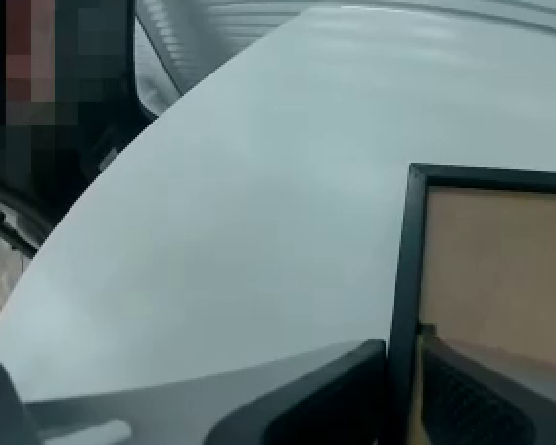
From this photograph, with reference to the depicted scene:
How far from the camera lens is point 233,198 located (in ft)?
0.66

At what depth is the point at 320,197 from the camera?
0.17 meters

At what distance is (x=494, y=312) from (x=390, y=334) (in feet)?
0.15

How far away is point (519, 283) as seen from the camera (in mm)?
101

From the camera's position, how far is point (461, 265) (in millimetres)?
117

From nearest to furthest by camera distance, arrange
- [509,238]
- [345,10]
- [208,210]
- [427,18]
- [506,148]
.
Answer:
[509,238]
[506,148]
[208,210]
[427,18]
[345,10]

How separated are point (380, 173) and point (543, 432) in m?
0.15

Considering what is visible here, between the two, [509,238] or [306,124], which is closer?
[509,238]

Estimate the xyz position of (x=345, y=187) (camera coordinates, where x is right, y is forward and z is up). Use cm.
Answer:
(3.8, 17.1, 2.1)

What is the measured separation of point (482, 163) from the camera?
142mm

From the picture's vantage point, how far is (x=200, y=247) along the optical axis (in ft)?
0.62

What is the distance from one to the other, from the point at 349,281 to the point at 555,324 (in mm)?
99

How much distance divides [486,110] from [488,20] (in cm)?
19.6

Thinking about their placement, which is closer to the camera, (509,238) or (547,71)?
(509,238)

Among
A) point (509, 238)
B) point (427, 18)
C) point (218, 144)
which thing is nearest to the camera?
point (509, 238)

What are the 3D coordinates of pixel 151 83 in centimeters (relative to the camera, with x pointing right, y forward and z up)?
(-43.1, 94.9, 42.5)

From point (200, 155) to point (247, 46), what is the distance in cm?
45.4

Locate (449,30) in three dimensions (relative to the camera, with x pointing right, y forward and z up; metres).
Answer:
(0.164, 0.237, 0.206)

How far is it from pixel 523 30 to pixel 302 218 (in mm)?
314

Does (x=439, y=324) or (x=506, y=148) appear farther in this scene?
(x=506, y=148)

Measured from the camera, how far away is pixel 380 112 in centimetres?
19.7

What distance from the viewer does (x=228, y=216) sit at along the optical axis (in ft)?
0.64

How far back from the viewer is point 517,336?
9.5 centimetres
